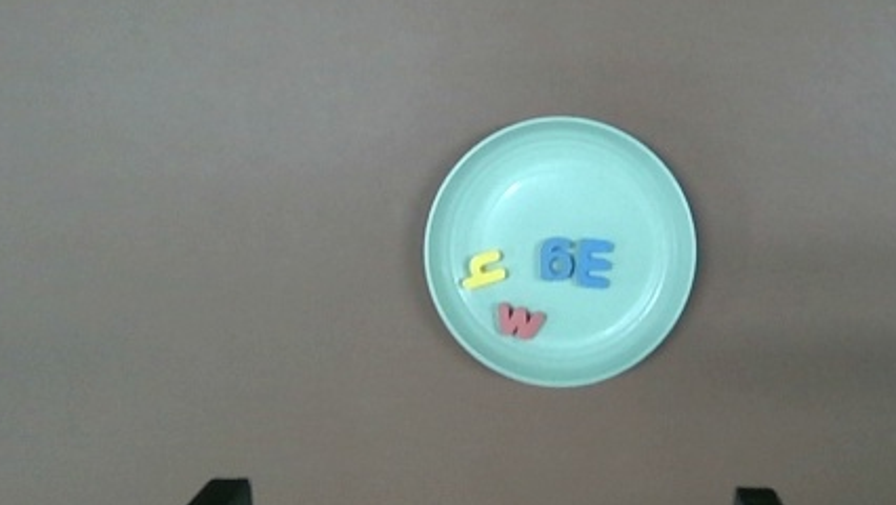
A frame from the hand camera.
**Question:** What does the mint-green plate at (560, 177) measure across? Use a full sentence.
**Answer:** For the mint-green plate at (560, 177), the width is 19.9 centimetres.

**Question:** Compute the depth of the mint-green plate at (560, 177) in camera coordinates. Use a full sentence.
**Answer:** From where the picture was taken, the mint-green plate at (560, 177) is about 61.8 centimetres away.

